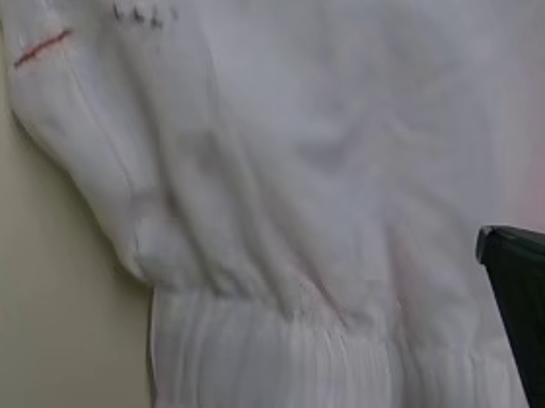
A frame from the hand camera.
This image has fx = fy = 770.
Q: distance between point (425, 102) and point (6, 107), in cm? Tell me briefly. The 3D distance between point (425, 102) and point (6, 107) comes to 6.8 centimeters.
Could you estimate how far point (425, 102) is from the camera, in cm? Tell me briefly. The distance between the lens and point (425, 102) is 13.0 centimeters.
How far into the scene is point (160, 195), counting from the camera, in cm? Tell me briefly. Along the camera's viewing axis, point (160, 195) is 11.1 centimeters out.
Please tell me the depth of point (16, 100) as seen from the camera. (Unit: cm) Tell me briefly. The camera sees point (16, 100) at a depth of 11.9 centimeters.
